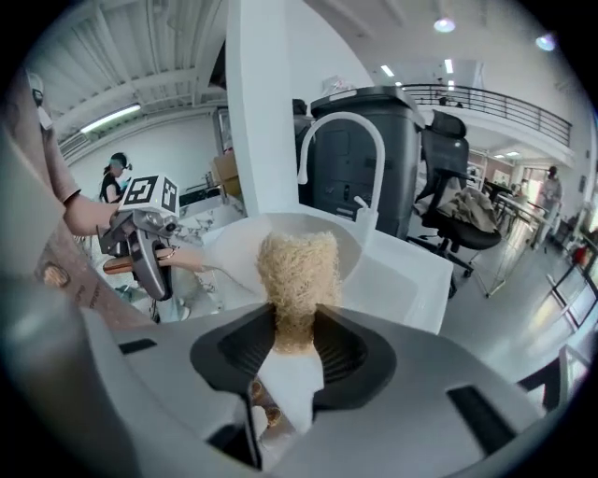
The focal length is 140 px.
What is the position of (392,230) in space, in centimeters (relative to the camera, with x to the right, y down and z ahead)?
(49.0, -2.9, 64.4)

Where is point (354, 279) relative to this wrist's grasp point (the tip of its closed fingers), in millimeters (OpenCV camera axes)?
(139, 48, 197)

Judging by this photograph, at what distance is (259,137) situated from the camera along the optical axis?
0.519 m

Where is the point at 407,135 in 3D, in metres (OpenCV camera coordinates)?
(0.469, -0.426, 0.432)

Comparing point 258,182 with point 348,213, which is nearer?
point 258,182

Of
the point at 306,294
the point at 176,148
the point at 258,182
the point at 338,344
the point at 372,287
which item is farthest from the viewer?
the point at 176,148

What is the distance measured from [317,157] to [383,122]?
15.83 inches

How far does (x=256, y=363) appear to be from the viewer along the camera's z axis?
0.077 metres

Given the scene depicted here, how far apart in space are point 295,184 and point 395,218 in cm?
54.4

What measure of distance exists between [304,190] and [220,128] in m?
2.005

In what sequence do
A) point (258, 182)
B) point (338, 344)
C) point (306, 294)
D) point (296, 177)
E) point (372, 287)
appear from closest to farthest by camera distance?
point (338, 344) < point (306, 294) < point (372, 287) < point (258, 182) < point (296, 177)

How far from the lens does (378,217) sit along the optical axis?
2.170ft

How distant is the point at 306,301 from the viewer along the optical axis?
9.5 cm

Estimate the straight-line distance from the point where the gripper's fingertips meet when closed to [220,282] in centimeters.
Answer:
28.4

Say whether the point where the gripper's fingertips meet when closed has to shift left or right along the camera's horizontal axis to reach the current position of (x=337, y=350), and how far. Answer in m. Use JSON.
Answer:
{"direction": "right", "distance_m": 0.032}

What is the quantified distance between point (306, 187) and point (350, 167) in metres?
0.367

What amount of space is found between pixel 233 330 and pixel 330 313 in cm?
6.1

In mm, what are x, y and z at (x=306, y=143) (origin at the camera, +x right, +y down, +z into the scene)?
(25, -244, 332)

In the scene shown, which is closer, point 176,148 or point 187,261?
point 187,261

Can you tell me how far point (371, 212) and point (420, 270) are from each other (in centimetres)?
19.5

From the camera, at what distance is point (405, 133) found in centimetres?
43.0

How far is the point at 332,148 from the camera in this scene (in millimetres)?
669

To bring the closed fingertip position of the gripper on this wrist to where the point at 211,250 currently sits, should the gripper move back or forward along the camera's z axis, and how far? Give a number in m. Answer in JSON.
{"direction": "forward", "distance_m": 0.125}

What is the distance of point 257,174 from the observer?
58.5cm

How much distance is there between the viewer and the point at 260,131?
50.7 cm

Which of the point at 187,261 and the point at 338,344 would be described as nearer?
the point at 338,344

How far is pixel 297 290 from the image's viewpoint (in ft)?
0.308
